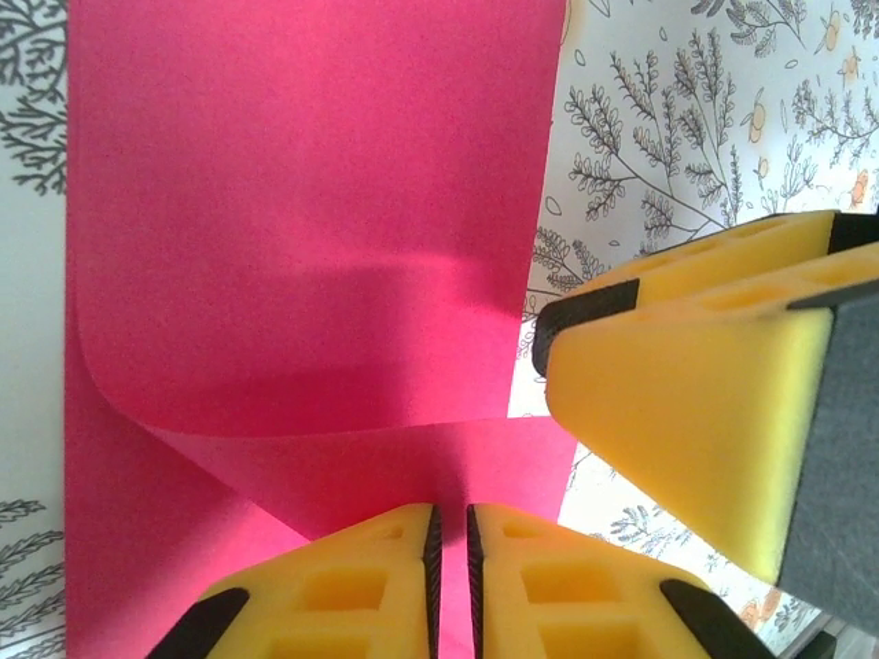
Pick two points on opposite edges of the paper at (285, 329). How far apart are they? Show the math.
True size ≈ 9.4 cm
Edge pixels: (67, 329), (518, 329)
Size in pixels = 518 − 67 = 451 px
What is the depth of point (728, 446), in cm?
6.7
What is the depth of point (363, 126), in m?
0.10
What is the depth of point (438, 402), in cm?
12.6
